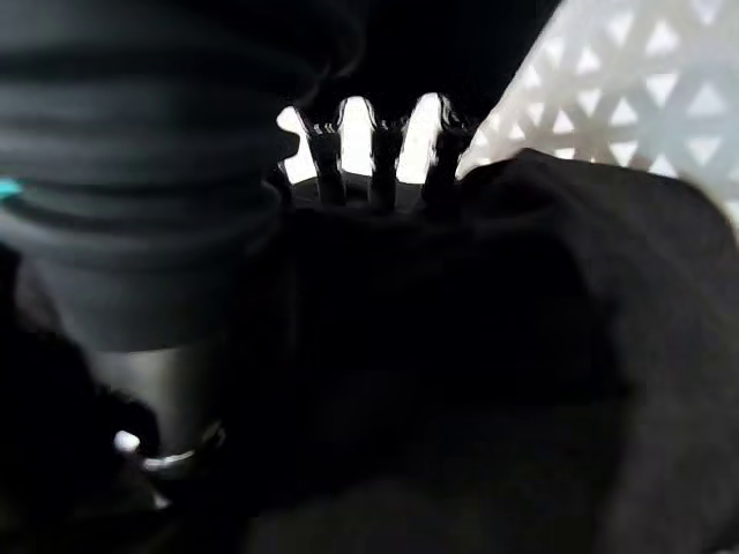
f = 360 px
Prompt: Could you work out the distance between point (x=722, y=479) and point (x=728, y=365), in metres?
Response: 0.029 metres

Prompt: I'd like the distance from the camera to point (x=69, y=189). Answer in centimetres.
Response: 4.6 centimetres

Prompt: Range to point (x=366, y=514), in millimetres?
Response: 73 millimetres

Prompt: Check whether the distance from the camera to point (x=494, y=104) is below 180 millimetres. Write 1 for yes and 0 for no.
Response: 1

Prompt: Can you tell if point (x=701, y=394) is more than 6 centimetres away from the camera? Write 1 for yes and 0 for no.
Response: 1

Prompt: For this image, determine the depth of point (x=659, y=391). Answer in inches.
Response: 3.5 inches

